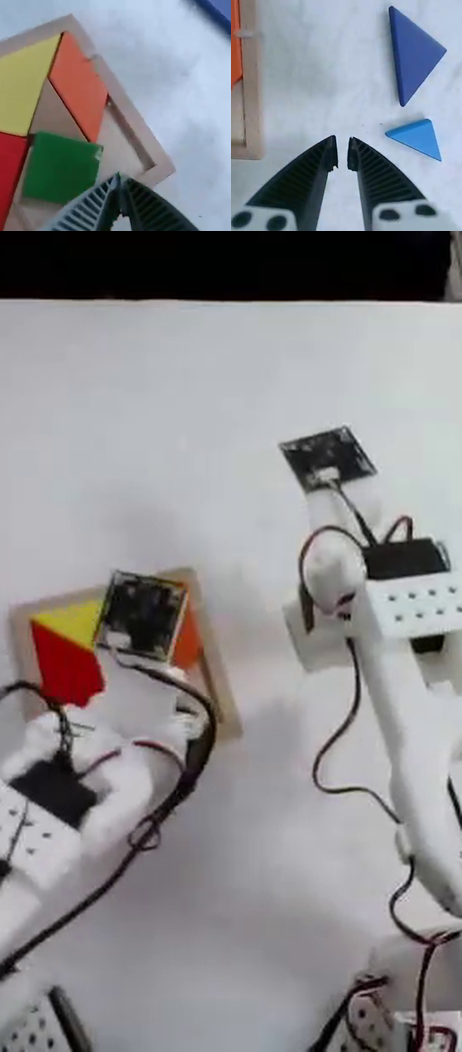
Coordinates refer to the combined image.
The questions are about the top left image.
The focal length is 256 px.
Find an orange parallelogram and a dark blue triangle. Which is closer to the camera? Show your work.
Orange parallelogram: at (78, 85), depth: about 14.8 cm
Dark blue triangle: at (226, 14), depth: about 18.5 cm
Compare the depths: 14.8 < 18.5
Closer: orange parallelogram
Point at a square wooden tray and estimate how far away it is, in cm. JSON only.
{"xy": [140, 144], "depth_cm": 15.1}
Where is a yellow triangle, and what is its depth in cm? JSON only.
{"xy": [4, 91], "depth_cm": 14.1}
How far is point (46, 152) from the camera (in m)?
0.14
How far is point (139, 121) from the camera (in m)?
0.15
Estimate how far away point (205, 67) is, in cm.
18.0
